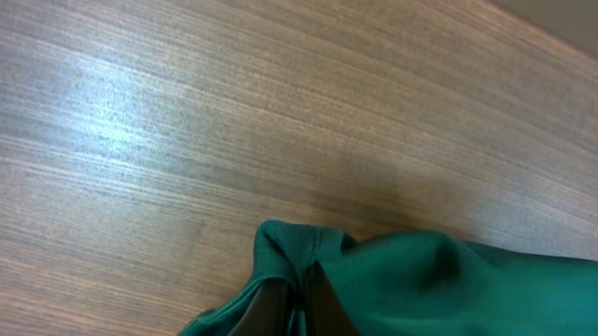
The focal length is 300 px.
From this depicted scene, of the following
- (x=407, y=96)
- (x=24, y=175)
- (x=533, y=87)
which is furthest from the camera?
(x=533, y=87)

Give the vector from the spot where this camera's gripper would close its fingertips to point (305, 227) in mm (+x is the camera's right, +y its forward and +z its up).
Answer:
(5, 154, -14)

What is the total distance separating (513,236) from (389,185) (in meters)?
0.143

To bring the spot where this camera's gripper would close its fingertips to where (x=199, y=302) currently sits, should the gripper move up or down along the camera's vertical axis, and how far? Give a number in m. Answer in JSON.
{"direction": "down", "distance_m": 0.071}

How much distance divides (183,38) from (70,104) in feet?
0.311

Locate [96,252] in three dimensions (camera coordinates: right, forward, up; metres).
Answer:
(-0.149, 0.221, -0.062)

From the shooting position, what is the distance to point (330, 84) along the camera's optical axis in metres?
0.256

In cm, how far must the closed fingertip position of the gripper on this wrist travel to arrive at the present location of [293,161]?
16.0

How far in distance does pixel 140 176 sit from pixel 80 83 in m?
0.080

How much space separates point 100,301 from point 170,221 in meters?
0.076

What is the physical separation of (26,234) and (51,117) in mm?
85

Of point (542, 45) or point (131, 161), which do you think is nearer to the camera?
point (131, 161)

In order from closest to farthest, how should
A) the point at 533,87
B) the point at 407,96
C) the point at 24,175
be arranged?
the point at 24,175 → the point at 407,96 → the point at 533,87

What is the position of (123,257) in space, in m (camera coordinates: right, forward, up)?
(-0.131, 0.225, -0.066)

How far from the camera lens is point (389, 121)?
10.50 inches

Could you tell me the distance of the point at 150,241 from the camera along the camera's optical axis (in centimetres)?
22.9

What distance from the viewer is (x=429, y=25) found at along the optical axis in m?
0.274

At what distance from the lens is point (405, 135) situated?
270mm

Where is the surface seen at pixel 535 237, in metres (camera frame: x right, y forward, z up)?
(0.236, 0.299, -0.069)

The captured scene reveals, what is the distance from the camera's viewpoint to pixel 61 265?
0.217 m

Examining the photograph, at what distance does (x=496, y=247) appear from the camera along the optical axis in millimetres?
289

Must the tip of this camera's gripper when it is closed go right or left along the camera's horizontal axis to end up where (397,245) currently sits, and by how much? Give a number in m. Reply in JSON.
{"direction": "right", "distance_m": 0.081}

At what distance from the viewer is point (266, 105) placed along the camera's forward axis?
0.806 ft

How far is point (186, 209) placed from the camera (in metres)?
0.234

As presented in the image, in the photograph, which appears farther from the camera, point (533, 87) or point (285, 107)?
point (533, 87)

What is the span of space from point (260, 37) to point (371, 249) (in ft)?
0.631
